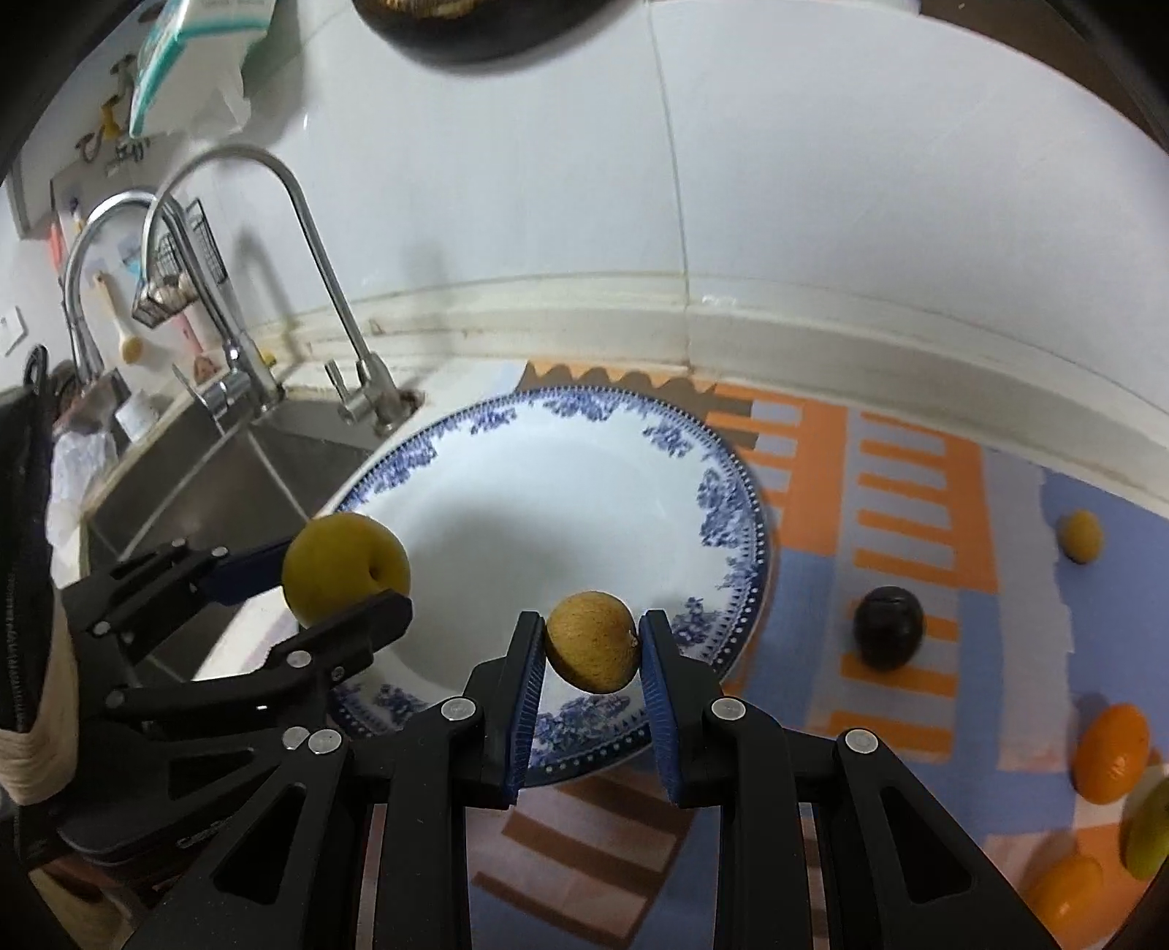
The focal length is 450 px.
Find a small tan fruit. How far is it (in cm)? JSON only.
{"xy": [592, 641], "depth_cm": 10.7}
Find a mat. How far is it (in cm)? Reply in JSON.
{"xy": [921, 468], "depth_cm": 19.0}
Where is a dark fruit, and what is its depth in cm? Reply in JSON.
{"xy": [888, 629], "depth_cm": 12.4}
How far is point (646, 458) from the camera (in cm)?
22.2
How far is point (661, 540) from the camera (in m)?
0.19
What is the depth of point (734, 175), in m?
0.19
